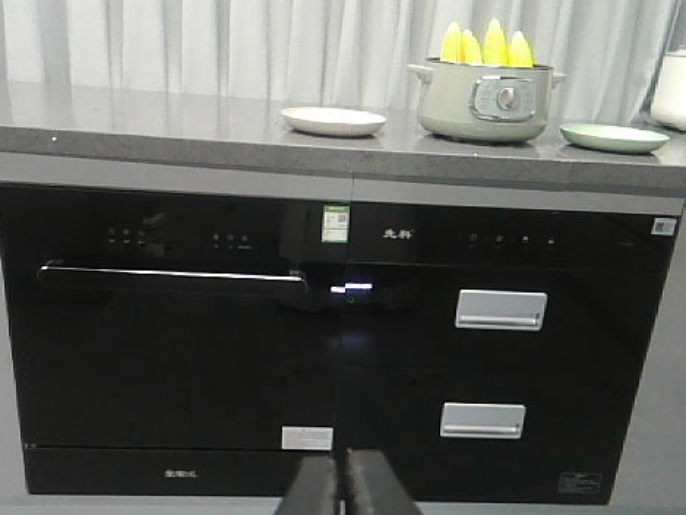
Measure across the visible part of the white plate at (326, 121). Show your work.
Actual size ≈ 18.0 cm
Edges: (285, 121), (385, 121)
Size in the image = 385 - 285 = 100 px
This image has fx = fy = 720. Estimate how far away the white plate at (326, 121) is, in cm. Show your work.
Distance = focal length · actual size / size in the image = 720 · 18.0 / 100 = 129.6 cm
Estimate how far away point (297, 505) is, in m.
0.098
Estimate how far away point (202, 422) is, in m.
1.380
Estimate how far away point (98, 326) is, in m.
1.284
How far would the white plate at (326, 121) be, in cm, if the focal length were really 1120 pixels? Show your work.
Distance = focal length · actual size / size in the image = 1120 · 18.0 / 100 = 201.6 cm
